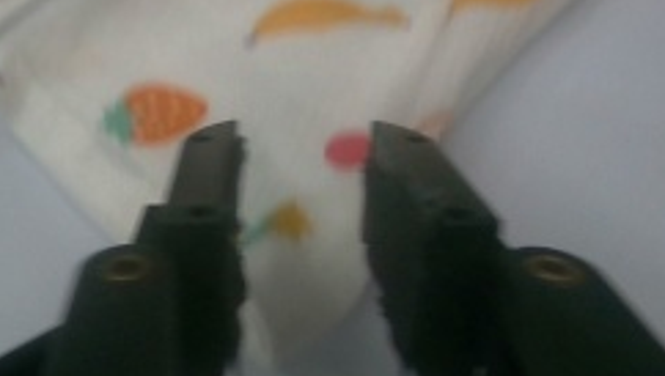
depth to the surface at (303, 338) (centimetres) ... 13.9
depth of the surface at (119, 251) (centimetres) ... 7.3
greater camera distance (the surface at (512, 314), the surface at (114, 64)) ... surface at (114, 64)
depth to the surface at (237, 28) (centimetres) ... 17.9
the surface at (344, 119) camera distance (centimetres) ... 16.4
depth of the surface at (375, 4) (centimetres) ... 18.3
